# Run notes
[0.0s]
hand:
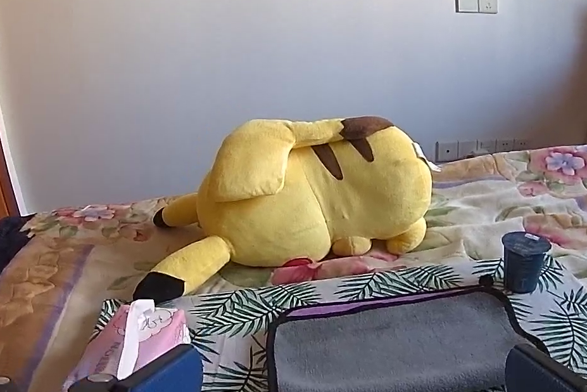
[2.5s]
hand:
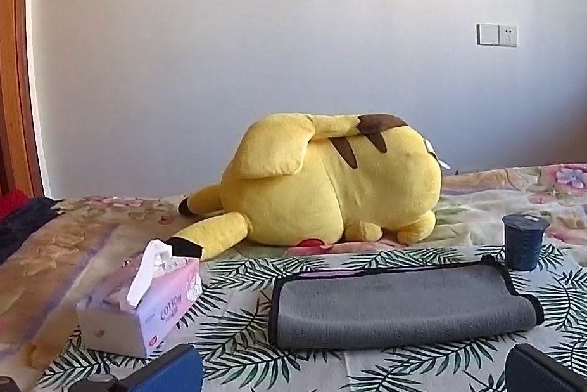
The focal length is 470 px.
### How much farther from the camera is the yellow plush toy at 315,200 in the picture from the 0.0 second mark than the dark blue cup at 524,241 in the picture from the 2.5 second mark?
10.3 cm

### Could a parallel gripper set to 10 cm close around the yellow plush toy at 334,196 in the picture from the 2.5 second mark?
No

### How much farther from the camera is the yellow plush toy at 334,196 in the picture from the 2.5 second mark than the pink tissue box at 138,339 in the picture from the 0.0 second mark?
33.1 cm

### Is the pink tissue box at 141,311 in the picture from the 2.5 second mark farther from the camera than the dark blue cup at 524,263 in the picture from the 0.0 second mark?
No

